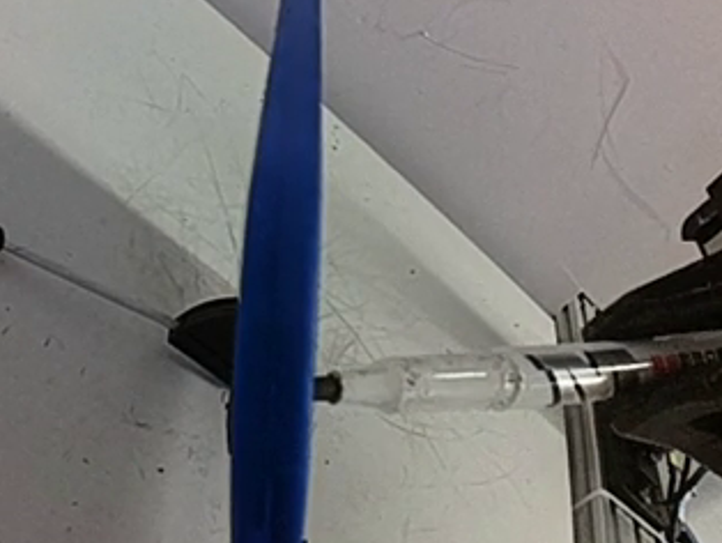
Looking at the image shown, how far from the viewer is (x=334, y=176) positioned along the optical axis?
0.632m

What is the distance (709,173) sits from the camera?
0.721 meters

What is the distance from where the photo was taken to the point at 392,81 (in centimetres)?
73.3

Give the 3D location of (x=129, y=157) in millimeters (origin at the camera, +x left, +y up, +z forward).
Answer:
(131, 64, 428)

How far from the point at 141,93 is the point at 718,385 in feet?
1.440

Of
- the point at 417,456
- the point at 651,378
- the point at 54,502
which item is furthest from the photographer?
the point at 417,456

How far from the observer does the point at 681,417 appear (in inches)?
5.09

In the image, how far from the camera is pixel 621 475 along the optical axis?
579 millimetres

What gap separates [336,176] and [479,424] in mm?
237

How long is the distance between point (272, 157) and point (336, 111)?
693 mm

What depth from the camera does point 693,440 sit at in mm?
144

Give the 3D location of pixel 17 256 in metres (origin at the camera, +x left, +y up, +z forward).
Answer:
(0.147, 0.005, 0.313)

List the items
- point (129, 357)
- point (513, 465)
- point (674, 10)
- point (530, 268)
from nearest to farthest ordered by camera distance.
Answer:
point (129, 357), point (513, 465), point (674, 10), point (530, 268)

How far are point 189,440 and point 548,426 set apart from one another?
350 millimetres

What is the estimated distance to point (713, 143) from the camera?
0.711m

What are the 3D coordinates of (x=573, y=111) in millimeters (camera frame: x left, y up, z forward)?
(-205, 149, 721)

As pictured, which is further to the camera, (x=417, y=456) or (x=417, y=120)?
(x=417, y=120)

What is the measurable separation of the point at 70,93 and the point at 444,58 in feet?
1.302

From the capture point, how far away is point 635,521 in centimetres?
54.7

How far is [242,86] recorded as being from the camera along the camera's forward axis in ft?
2.026

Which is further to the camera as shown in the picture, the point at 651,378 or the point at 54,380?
the point at 54,380

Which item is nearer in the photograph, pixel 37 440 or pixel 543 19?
pixel 37 440

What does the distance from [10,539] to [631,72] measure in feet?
2.159
